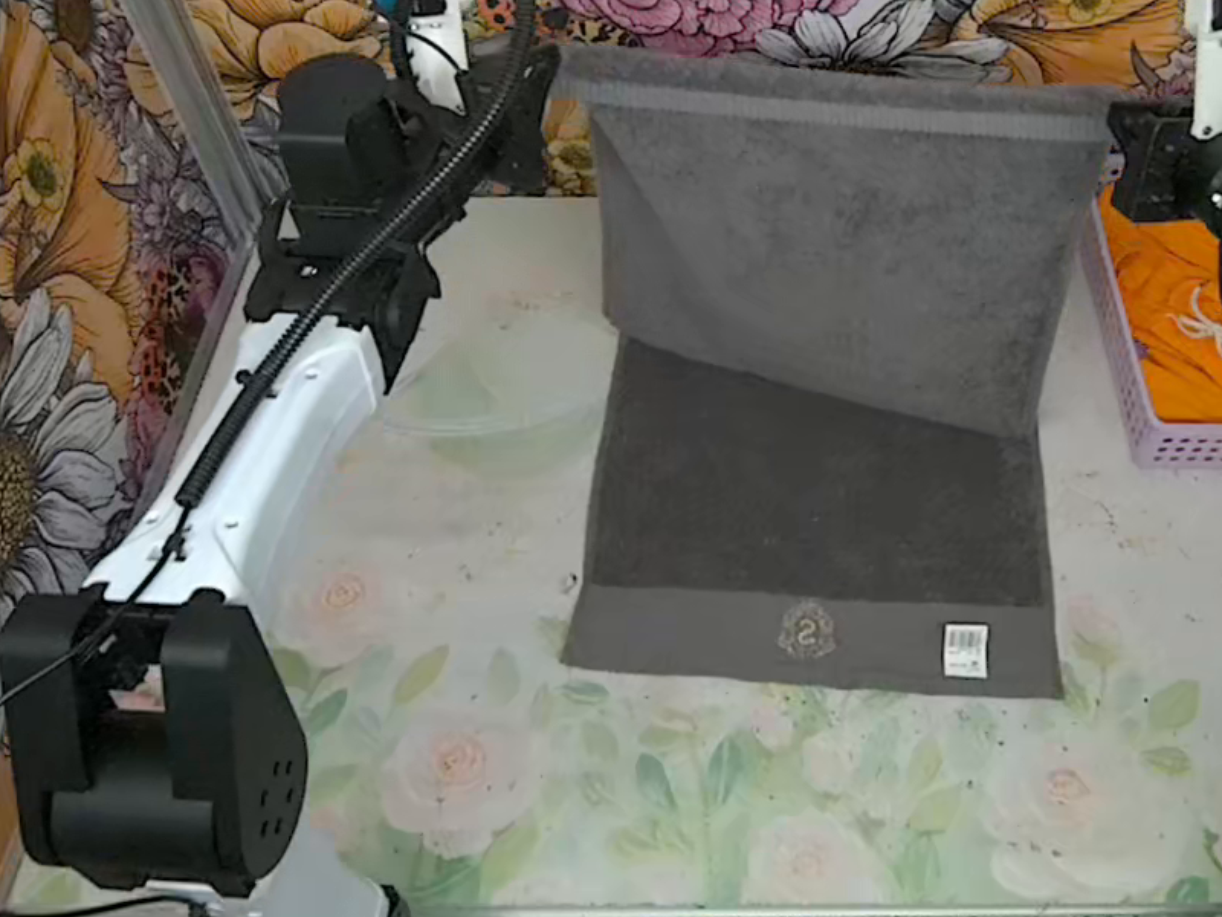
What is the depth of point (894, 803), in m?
0.86
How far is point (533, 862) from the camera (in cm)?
82.4
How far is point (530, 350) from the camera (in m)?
1.12
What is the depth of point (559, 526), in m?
1.00
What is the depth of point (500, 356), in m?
1.12
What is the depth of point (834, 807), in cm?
85.1
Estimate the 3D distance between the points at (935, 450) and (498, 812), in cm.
46.0
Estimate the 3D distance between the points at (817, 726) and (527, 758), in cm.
22.0
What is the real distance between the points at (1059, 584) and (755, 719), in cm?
27.7
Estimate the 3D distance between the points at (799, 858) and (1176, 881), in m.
0.27
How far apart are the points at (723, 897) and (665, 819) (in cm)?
6.7
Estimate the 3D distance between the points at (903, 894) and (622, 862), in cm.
19.9
